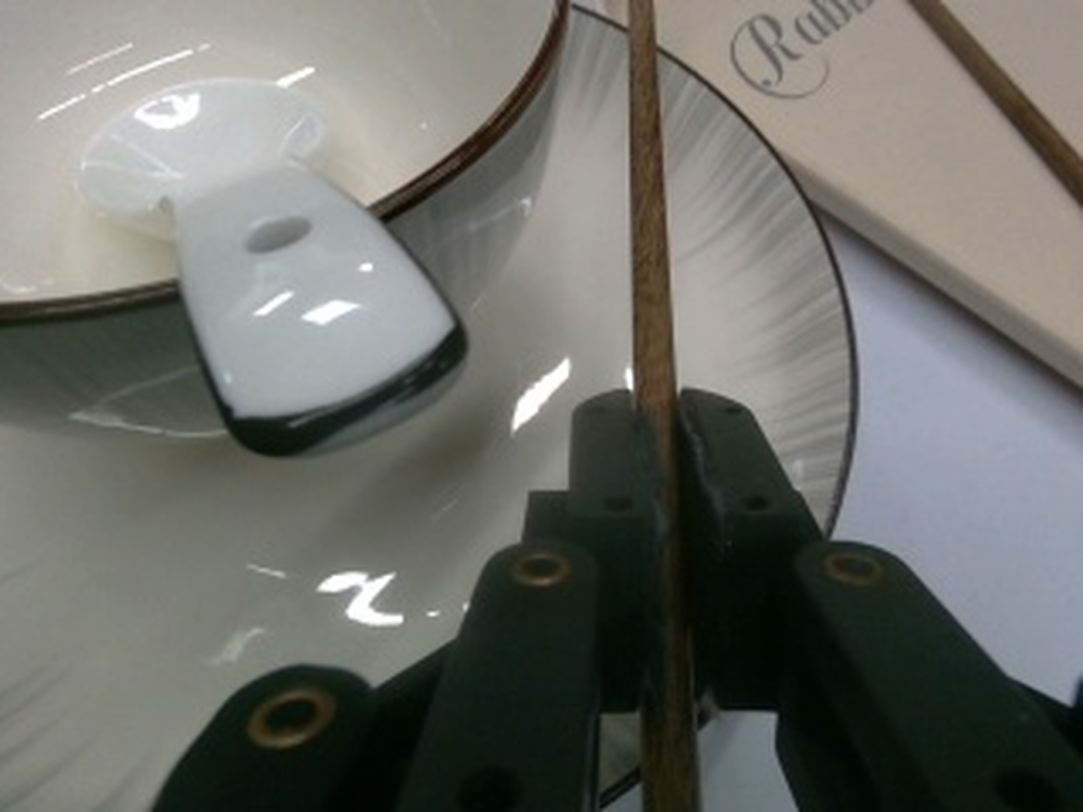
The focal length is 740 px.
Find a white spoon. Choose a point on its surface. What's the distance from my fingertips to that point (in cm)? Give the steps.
Where the fingertips would meet: pixel (648, 455), depth ~ 11.4 cm
White spoon: pixel (329, 329), depth ~ 5.3 cm
Ahead = object depth - fingertip depth = 5.3 - 11.4 = -6.1 cm
Right of the fingertips ~ -2.8 cm
Down from the fingertips ~ -1.3 cm
Total distance = sqrt(ahead**2 + right**2 + down**2) = sqrt((-6.1)**2 + (-2.8)**2 + (-1.3)**2) = 6.8 cm
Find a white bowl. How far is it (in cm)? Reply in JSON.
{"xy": [25, 309], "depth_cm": 6.8}
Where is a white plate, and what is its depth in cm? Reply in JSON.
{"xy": [103, 576], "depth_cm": 12.2}
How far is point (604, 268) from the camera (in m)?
0.161
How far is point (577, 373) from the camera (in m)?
0.150
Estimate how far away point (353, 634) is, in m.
0.123
